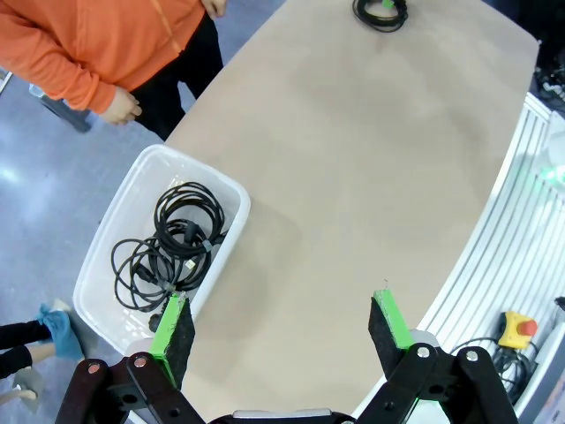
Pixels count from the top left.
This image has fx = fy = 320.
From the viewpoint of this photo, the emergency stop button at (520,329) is 54.6 cm away.
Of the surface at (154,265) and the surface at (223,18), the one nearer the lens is the surface at (154,265).
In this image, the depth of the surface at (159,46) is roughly 65.7 cm.
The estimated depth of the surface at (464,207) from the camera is 53.4 cm.
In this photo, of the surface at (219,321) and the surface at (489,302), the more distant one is the surface at (489,302).
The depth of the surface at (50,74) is 48.5 cm.
